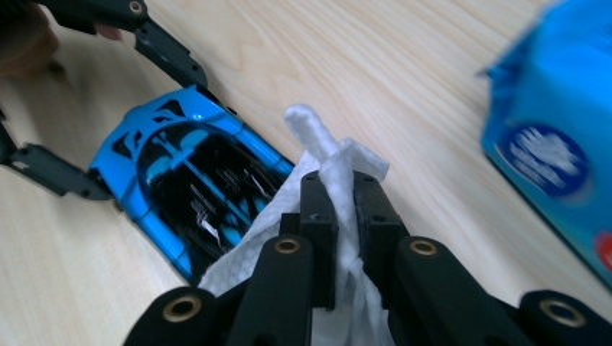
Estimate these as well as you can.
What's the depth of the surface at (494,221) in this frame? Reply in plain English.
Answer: It's about 0.136 meters away.
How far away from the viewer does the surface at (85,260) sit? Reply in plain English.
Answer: About 0.149 meters from the camera.
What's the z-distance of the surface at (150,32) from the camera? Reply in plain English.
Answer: The camera is 0.156 meters from the surface at (150,32).
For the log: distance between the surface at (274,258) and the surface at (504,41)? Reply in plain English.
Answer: Just about 0.192 meters.
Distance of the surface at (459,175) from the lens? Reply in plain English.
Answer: Close to 0.147 meters.
